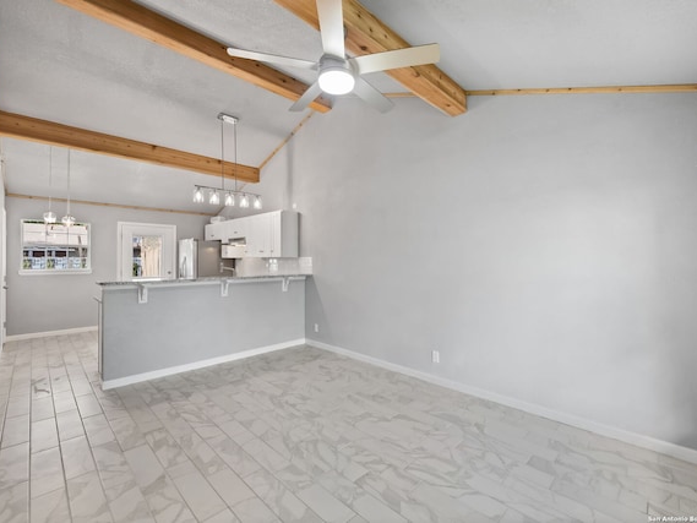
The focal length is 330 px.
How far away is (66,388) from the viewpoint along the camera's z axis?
344cm

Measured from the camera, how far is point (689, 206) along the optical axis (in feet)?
6.81

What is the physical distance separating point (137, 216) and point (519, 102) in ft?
22.5

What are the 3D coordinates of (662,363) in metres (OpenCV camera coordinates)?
(2.16, 0.70, 2.18)

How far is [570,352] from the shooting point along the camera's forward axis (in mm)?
2578

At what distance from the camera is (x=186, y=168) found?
5365 mm

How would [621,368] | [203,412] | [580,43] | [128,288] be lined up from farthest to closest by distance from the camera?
[128,288], [203,412], [621,368], [580,43]

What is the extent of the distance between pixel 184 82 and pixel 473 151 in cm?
325

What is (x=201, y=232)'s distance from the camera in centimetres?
751

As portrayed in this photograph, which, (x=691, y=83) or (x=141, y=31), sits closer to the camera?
(x=691, y=83)

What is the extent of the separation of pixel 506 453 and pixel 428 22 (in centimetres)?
286

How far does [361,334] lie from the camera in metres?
4.22

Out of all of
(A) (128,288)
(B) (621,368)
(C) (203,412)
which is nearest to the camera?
(B) (621,368)

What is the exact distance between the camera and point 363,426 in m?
2.58

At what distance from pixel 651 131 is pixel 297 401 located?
348 cm

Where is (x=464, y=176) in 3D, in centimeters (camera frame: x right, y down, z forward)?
(115, -83, 319)

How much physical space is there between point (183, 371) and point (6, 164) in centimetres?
404

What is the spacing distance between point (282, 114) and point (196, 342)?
3283 mm

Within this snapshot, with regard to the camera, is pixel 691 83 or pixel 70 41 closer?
pixel 691 83

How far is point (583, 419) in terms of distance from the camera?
2.51m

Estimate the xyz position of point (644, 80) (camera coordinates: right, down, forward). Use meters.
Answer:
(1.97, -1.20, 2.11)

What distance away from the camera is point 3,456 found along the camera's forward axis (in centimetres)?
227
